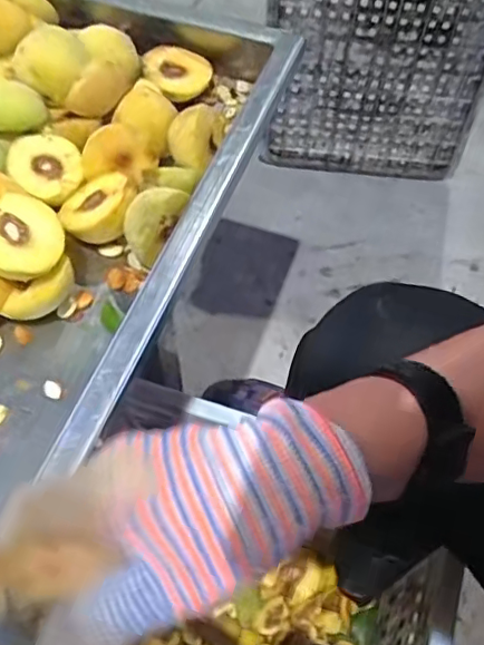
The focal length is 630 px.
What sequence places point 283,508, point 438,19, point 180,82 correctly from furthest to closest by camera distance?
1. point 438,19
2. point 180,82
3. point 283,508

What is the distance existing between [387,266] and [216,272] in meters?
0.283

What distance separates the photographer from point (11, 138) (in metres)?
0.514

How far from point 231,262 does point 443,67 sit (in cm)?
43.3

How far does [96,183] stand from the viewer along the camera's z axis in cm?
48.9

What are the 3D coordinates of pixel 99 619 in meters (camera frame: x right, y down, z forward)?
(-0.048, 0.102, 0.220)

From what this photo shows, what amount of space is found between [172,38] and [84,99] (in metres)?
0.149

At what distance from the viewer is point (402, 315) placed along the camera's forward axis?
0.436 meters

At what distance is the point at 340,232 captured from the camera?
41.57 inches

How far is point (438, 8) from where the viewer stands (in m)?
0.847

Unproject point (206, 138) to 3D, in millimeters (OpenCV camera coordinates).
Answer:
(-28, -150, 512)

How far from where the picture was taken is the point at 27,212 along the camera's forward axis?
0.429 meters

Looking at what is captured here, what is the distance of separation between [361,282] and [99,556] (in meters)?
0.820

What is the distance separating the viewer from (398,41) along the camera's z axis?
892mm

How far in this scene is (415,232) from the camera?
103.8cm

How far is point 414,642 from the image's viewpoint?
503mm

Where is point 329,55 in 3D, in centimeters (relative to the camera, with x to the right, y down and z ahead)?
(13.2, -40.0, 92.7)

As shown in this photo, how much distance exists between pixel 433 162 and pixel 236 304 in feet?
1.449

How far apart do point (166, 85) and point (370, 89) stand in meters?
0.503

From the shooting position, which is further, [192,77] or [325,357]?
[192,77]

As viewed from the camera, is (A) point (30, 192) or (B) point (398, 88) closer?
(A) point (30, 192)

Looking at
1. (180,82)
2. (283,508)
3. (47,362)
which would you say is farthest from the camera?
(180,82)
